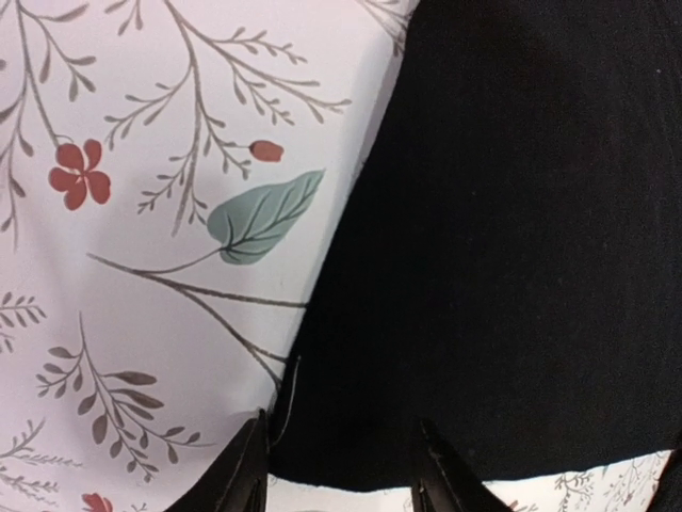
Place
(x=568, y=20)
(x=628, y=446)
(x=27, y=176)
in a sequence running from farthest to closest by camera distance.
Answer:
(x=628, y=446), (x=568, y=20), (x=27, y=176)

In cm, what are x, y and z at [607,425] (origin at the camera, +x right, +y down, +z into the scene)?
(15.0, 9.7, 14.8)

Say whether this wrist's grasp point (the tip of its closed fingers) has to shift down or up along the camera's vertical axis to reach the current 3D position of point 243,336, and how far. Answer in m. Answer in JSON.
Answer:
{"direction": "up", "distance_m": 0.030}

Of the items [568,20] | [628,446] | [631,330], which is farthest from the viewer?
[628,446]

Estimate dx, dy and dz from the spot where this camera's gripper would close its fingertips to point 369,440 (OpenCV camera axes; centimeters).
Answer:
(0.9, 0.7, 0.9)

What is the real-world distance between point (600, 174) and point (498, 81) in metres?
0.062

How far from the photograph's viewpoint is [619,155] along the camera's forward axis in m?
0.121

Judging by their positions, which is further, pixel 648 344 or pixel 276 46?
pixel 648 344

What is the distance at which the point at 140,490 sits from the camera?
86 millimetres

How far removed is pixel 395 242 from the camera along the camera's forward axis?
0.316 feet

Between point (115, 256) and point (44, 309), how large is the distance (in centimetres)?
2.8

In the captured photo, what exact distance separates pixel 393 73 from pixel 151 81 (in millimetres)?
66

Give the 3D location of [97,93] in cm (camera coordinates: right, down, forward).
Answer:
(-6.2, -4.1, 7.3)

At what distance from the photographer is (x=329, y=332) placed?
0.311ft

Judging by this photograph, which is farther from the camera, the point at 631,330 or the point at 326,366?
the point at 631,330

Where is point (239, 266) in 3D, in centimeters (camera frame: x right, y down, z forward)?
(-2.5, 0.4, 8.9)

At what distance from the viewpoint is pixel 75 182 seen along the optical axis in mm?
74

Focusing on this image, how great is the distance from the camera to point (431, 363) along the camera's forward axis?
0.105 meters

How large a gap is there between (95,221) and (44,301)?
0.090 ft

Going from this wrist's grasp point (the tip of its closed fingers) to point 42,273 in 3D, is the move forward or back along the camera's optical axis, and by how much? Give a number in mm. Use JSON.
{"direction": "back", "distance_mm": 20}

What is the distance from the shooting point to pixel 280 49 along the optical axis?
0.085 metres

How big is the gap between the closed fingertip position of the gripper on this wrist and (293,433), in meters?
0.013

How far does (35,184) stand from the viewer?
7.1 cm

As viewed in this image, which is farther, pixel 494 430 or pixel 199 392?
pixel 494 430

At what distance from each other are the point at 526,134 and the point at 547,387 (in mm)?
98

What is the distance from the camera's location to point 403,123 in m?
0.094

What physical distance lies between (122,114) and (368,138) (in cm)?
6.5
